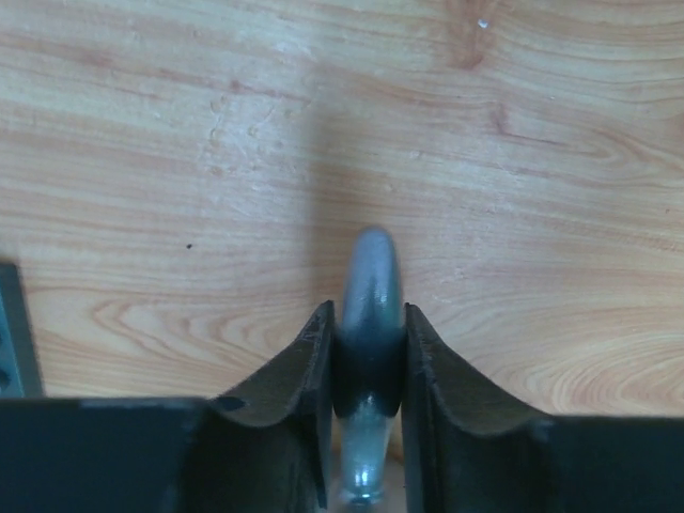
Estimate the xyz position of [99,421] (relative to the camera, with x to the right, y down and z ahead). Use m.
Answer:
(-0.017, 0.012, 0.034)

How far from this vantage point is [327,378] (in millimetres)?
109

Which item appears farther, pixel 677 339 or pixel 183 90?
pixel 677 339

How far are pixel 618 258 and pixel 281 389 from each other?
128 mm

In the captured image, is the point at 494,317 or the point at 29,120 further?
the point at 494,317

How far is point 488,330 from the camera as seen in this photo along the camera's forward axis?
0.164 m

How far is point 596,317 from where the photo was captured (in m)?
0.161

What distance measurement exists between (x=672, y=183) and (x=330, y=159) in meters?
0.109

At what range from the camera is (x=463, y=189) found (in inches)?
5.63

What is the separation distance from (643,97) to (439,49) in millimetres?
63

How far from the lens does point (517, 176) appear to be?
0.141m

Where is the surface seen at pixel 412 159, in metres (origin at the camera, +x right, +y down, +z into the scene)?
(0.021, -0.029, 0.140)

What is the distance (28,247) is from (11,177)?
23mm

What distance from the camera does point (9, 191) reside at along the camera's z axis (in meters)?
0.147

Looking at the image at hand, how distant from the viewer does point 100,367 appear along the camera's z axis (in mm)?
173

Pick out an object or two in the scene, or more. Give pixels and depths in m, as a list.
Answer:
- handle [370,278]: 0.120 m

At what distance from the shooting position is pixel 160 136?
13.9 centimetres
